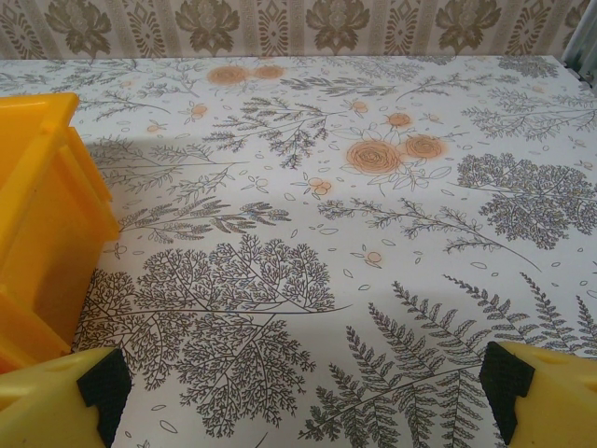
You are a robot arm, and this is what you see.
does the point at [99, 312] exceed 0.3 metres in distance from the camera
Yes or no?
No
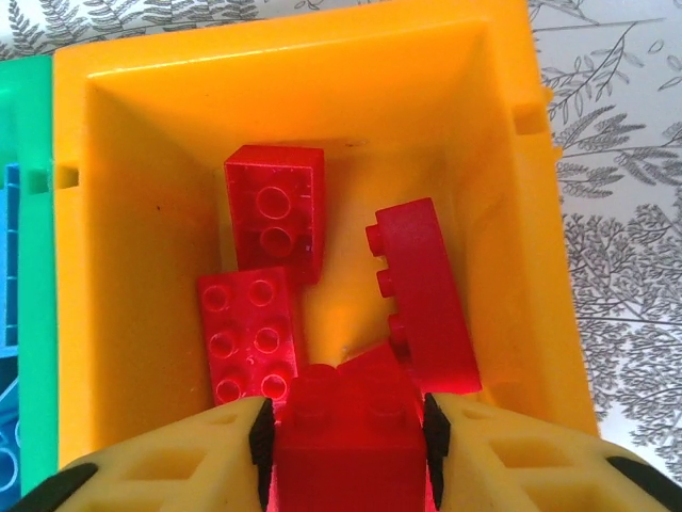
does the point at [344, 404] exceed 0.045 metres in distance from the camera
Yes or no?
Yes
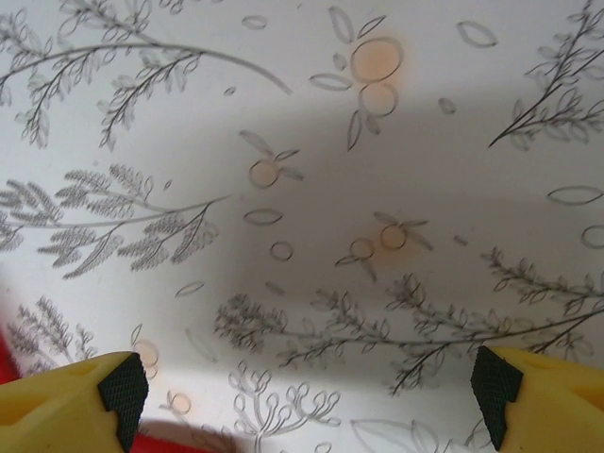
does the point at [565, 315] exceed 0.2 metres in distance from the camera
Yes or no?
No
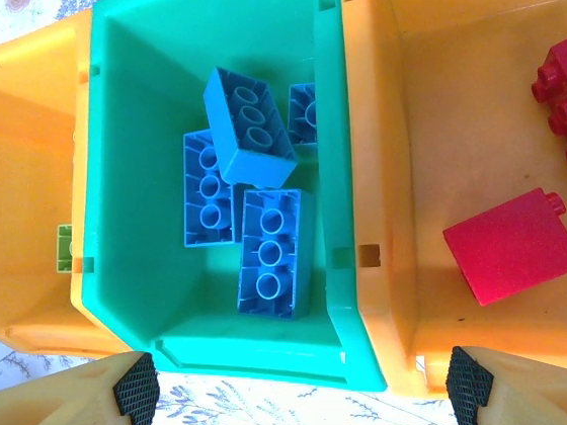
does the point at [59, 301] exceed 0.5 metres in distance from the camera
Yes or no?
No
